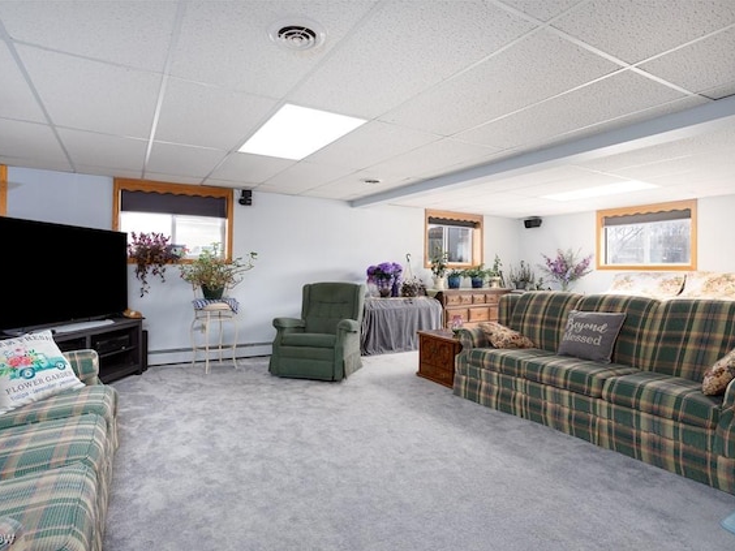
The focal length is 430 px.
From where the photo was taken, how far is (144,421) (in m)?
3.24

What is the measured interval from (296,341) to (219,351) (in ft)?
4.49

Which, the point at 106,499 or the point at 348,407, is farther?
the point at 348,407

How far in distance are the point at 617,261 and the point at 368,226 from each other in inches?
157

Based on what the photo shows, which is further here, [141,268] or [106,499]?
[141,268]

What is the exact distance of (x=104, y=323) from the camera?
4.22m

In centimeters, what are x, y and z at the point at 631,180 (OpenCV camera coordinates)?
(292, -105, 480)

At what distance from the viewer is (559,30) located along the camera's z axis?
1.88 metres

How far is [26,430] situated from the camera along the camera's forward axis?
189cm

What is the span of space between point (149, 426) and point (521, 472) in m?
2.60

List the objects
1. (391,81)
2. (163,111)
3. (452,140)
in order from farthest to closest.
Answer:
1. (452,140)
2. (163,111)
3. (391,81)

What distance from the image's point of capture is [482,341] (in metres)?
4.01

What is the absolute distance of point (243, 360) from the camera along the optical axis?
18.0 feet

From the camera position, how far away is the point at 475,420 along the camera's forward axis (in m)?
3.39

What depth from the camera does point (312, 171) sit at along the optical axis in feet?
14.8

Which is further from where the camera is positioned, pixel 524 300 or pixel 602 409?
pixel 524 300

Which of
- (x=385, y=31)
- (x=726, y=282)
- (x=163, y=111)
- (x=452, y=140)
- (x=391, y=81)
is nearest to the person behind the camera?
(x=385, y=31)

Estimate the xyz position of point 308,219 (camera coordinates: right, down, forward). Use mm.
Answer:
(-855, -805, 6139)

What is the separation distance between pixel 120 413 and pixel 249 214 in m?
3.03

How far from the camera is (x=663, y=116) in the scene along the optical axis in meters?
2.89

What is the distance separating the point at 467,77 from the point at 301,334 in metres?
3.22

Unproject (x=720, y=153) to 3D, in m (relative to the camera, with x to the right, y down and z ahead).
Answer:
(3.00, -1.04, 3.70)

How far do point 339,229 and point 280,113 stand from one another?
3.55 meters
